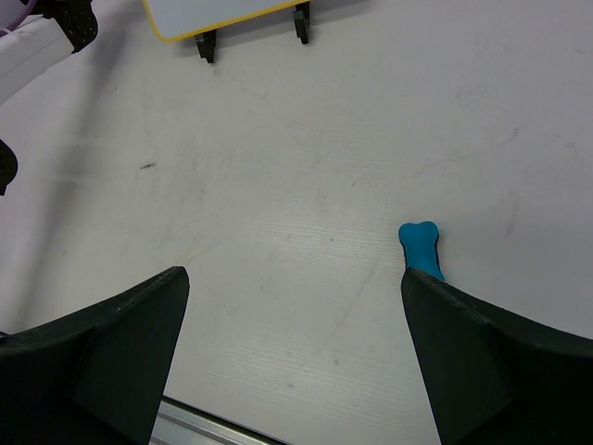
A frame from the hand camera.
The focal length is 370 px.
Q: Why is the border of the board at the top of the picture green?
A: The border of that board is actually yellow, not green.
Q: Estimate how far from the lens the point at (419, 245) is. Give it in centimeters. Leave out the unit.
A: 36.2
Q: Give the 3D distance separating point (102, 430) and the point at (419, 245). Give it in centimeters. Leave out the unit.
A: 32.5
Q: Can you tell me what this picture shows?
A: Two dark gripper fingers reach over a scuffed pale surface with a blue bone-shaped object near the right finger, and part of a yellow-edged board on black feet is at the top.
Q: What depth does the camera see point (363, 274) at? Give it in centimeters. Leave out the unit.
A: 39.5
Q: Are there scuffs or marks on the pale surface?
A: Yes, the pale surface has several faint scuffs and small dark marks.
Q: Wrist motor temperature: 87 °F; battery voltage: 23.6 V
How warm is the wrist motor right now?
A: The wrist motor is at 87 °F.
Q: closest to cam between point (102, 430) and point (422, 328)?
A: point (102, 430)
